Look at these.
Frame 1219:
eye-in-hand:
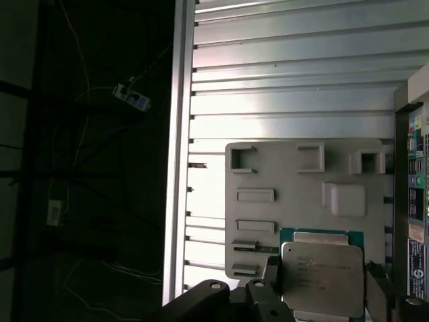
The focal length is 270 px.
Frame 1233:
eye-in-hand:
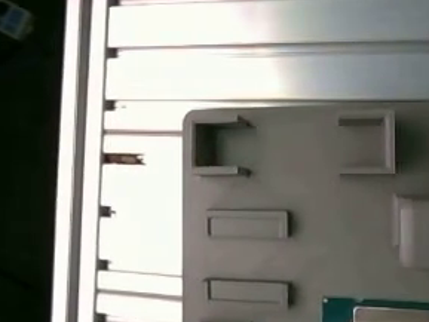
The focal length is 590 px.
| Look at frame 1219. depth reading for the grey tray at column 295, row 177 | 0.346m |
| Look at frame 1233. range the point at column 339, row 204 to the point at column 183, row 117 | 0.120m |
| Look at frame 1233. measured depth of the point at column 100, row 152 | 0.408m |
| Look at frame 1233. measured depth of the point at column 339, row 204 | 0.353m |
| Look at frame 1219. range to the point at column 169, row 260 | 0.396m |
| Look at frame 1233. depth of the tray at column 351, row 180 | 0.353m |
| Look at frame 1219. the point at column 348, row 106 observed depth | 0.345m |
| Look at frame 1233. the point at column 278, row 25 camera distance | 0.387m |
